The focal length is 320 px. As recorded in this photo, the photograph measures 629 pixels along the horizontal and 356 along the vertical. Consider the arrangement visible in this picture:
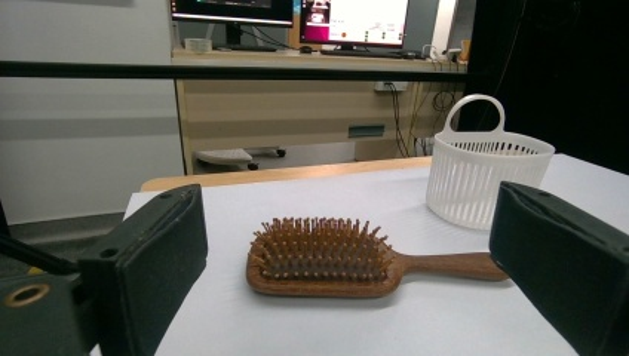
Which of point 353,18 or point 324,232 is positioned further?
point 353,18

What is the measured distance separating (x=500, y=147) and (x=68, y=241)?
1.578 metres

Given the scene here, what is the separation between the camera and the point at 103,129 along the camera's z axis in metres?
1.256

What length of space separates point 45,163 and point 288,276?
141.4 centimetres

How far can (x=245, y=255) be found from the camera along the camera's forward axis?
1.007 feet

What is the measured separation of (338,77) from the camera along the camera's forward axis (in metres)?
1.202

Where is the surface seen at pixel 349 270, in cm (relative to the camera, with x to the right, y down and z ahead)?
(2.8, 7.6, 26.6)

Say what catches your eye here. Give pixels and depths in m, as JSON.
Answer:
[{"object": "wooden hairbrush", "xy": [327, 258], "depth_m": 0.266}]

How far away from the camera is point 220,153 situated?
2021mm

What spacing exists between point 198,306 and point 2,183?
1.457 meters

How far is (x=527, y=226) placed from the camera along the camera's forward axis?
0.081m

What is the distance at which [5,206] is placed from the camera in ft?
4.079

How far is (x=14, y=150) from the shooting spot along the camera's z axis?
1180mm

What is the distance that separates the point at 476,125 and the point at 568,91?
0.371m

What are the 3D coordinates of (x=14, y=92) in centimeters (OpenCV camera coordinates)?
(-104.7, -29.8, 111.3)

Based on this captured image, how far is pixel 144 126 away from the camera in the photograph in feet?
4.279

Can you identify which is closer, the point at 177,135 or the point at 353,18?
the point at 177,135

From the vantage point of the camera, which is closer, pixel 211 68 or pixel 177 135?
pixel 211 68
